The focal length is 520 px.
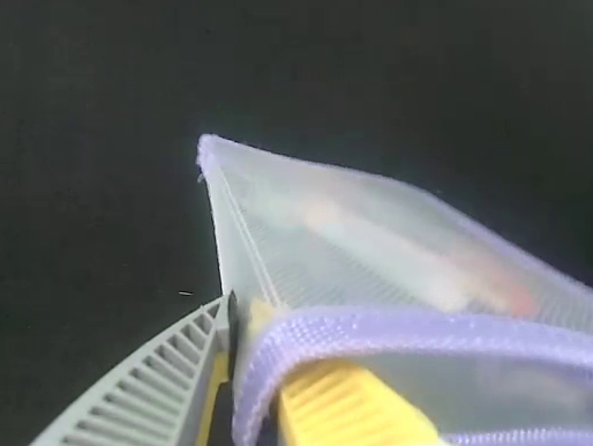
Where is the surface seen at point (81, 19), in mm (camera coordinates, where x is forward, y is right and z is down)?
(295, -121, -114)

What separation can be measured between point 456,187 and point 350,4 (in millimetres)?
129

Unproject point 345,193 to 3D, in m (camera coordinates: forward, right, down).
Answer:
(0.257, 0.024, -0.014)

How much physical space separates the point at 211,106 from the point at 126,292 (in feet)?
0.373

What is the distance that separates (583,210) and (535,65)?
3.77 inches

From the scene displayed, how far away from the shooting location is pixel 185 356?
0.108 meters

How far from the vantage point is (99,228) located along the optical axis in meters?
0.281

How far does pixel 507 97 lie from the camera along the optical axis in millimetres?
327

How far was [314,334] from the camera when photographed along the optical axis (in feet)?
0.336

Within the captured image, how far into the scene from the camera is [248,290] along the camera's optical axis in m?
0.142

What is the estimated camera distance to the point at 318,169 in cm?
29.6

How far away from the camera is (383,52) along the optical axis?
1.048 ft

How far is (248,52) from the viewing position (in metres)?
0.307

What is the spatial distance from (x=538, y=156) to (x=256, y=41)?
0.186 metres

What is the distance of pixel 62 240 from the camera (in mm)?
277

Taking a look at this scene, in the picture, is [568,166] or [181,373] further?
[568,166]

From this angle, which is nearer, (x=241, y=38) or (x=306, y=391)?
(x=306, y=391)

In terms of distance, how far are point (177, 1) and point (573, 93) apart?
251 mm

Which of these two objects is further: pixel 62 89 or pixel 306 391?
pixel 62 89

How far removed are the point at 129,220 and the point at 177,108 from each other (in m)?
0.068

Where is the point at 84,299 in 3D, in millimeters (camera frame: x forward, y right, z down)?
(275, -111, 40)
